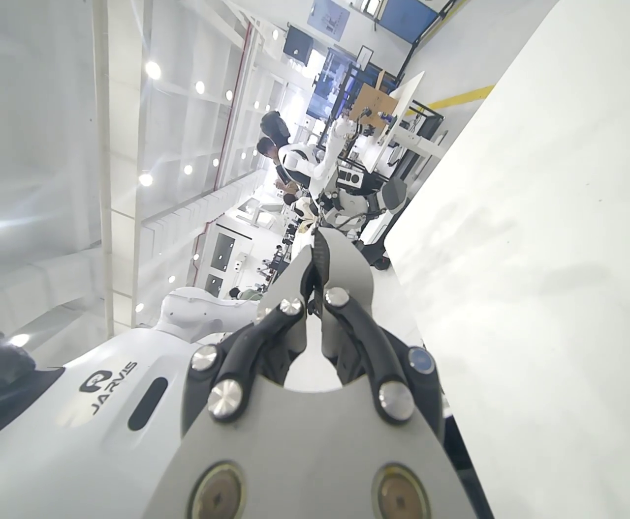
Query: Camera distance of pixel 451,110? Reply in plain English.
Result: The range from the camera to pixel 451,110 is 1.89 metres.
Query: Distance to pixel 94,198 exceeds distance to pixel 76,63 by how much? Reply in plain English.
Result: Relative to pixel 76,63, pixel 94,198 is further back by 0.82 metres.
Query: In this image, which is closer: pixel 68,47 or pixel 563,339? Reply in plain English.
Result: For pixel 68,47 versus pixel 563,339, closer to the camera is pixel 563,339.
